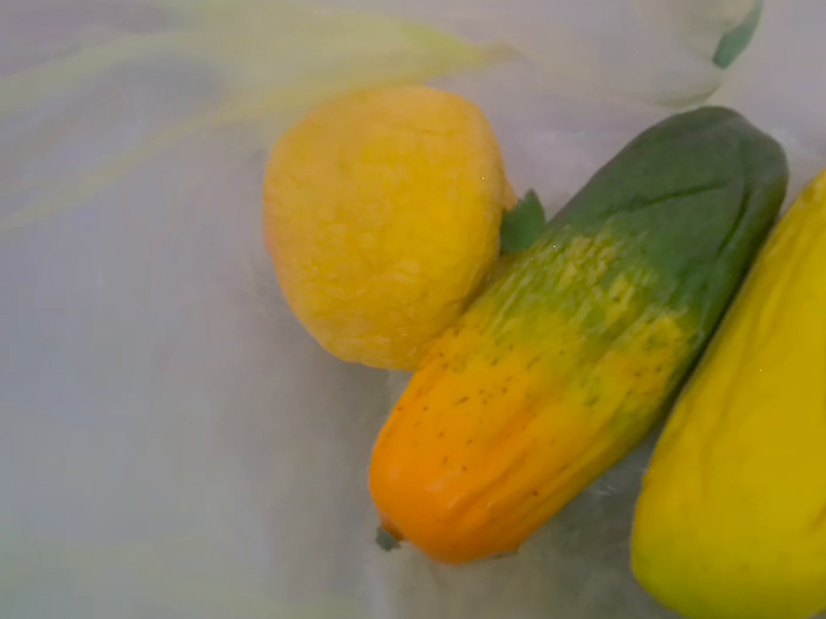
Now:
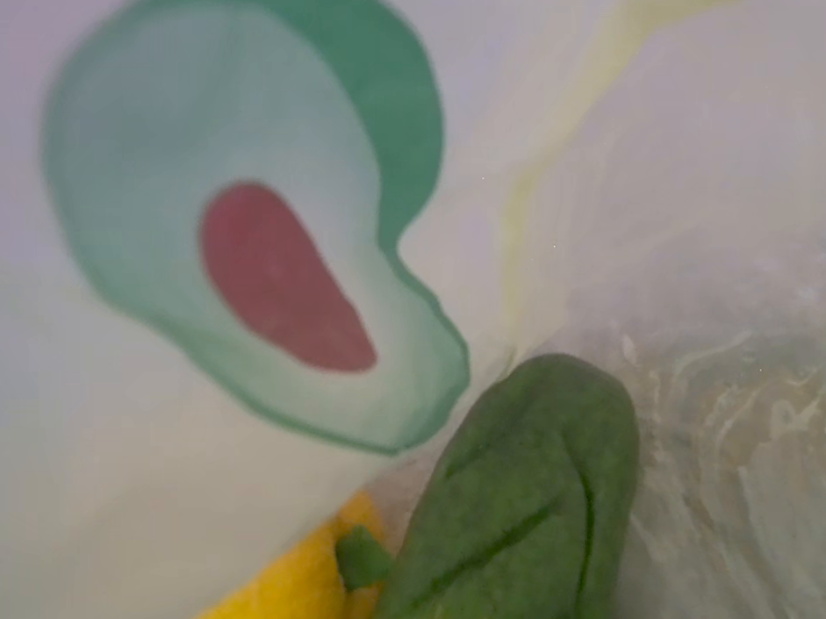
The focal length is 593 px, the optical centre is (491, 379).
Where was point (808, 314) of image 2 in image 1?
hidden
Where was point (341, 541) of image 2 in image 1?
moved
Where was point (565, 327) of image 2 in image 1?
hidden
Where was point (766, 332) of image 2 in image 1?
hidden
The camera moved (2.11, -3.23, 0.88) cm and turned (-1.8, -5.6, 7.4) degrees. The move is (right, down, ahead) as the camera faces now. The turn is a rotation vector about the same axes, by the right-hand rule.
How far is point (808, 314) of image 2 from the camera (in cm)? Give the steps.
Match in image 1: hidden, so can't triangulate
Estimated depth ≈ 14.0 cm
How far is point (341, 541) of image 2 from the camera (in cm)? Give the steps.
Match in image 1: it moved, so can't triangulate
Estimated depth ≈ 11.9 cm
